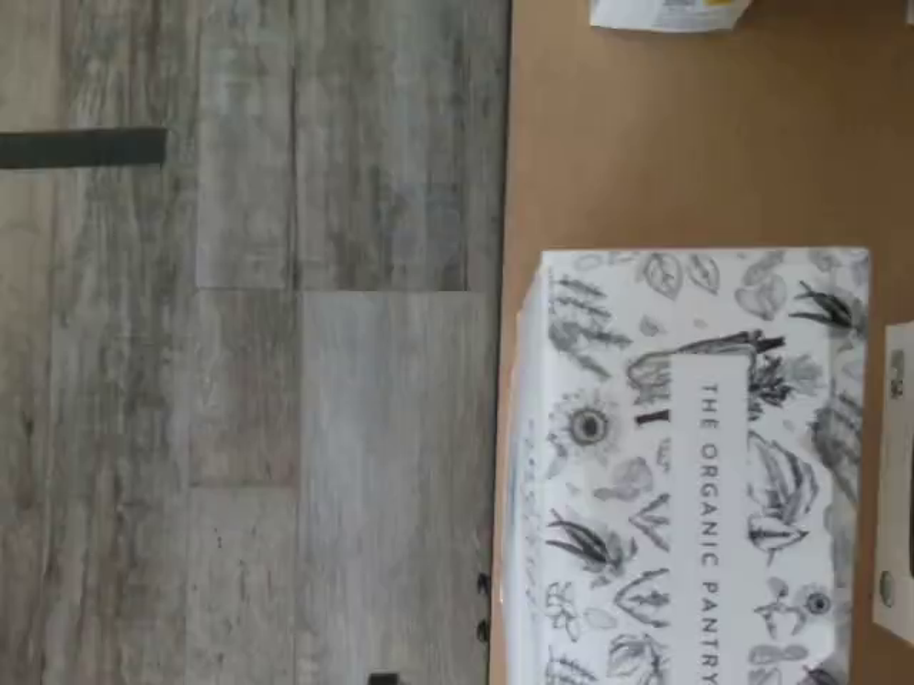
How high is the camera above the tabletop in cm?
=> 35.2
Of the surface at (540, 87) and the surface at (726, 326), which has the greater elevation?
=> surface at (726, 326)
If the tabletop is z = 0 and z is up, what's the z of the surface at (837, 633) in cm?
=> 18.9
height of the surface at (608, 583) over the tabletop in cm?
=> 18.5
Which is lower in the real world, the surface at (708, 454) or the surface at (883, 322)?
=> surface at (883, 322)
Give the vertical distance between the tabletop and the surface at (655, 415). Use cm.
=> 18.5
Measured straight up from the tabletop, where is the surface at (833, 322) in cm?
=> 18.4
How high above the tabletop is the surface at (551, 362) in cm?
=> 18.2
